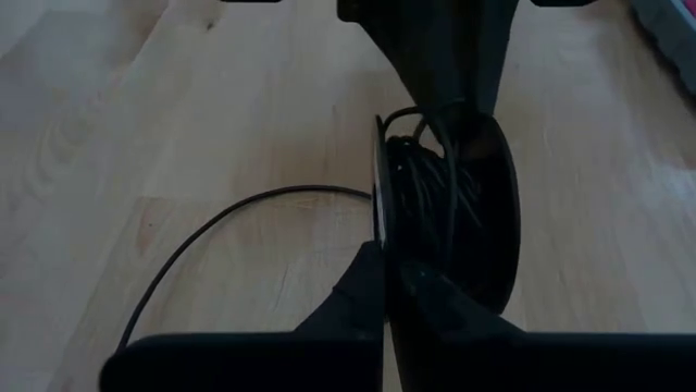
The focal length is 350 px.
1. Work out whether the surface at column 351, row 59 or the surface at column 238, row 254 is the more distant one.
The surface at column 351, row 59.
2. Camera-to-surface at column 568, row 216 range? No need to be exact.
About 6 inches.
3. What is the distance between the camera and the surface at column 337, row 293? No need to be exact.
About 3 inches.
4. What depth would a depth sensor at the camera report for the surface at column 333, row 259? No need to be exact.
About 6 inches.
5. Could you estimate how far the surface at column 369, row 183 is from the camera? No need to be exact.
About 6 inches.
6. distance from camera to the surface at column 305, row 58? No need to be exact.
About 8 inches.
